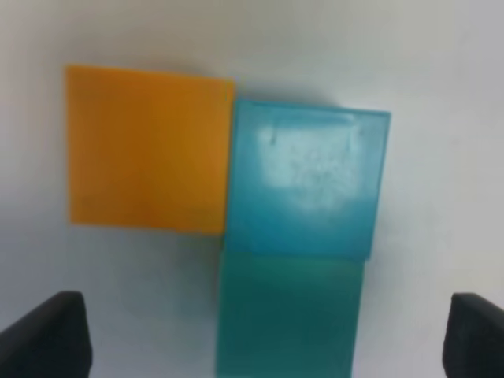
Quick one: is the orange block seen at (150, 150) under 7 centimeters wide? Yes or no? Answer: Yes
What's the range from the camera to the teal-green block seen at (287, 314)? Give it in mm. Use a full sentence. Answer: The camera is separated from the teal-green block seen at (287, 314) by 132 millimeters.
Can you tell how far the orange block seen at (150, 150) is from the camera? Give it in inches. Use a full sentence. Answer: Measured from the camera, the orange block seen at (150, 150) is 4.6 inches away.
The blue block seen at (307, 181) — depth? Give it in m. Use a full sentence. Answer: In camera coordinates, the blue block seen at (307, 181) has a depth of 0.123 meters.
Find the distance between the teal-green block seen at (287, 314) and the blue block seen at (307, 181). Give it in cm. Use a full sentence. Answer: The Euclidean distance from the teal-green block seen at (287, 314) to the blue block seen at (307, 181) measures 3.8 centimeters.
